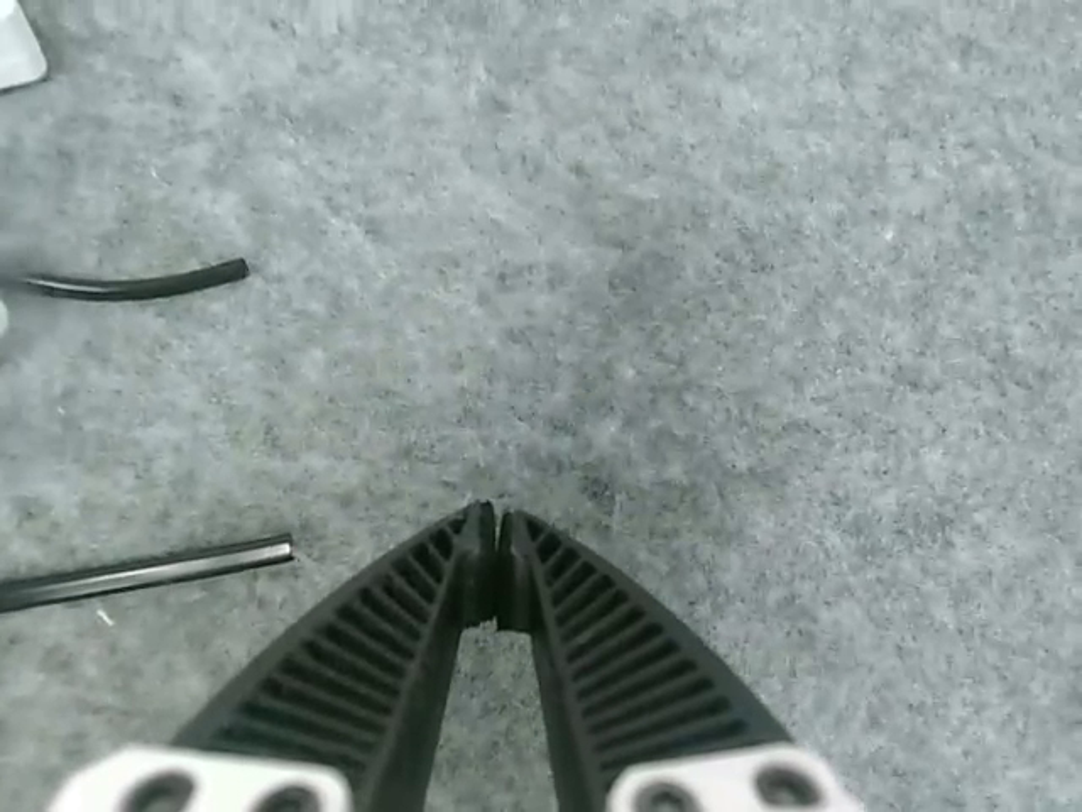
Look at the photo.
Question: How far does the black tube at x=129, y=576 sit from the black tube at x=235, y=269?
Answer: roughly 6.5 cm

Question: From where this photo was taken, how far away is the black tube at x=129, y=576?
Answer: roughly 14.4 cm

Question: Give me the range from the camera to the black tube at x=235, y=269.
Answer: roughly 16.3 cm

